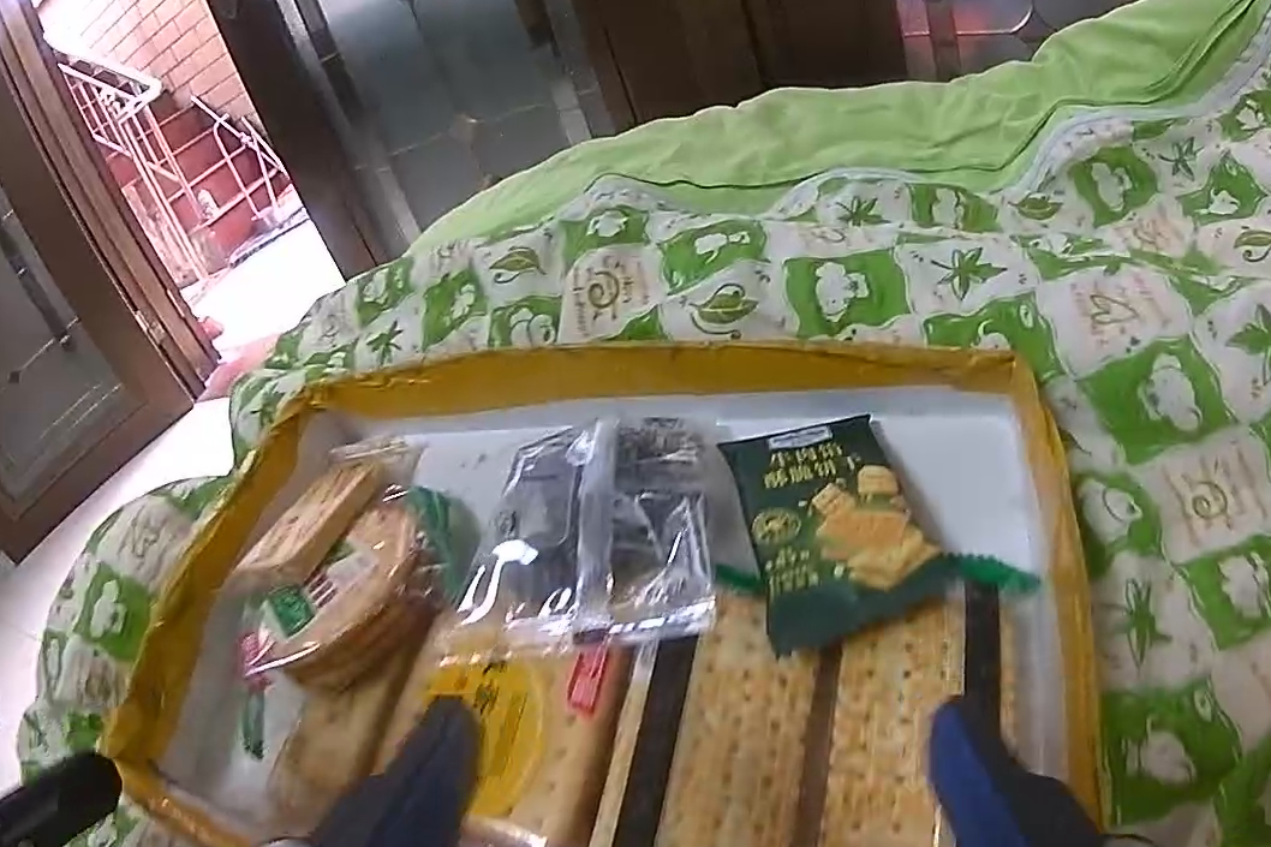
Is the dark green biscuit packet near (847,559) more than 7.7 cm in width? No
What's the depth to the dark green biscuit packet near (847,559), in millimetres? 192
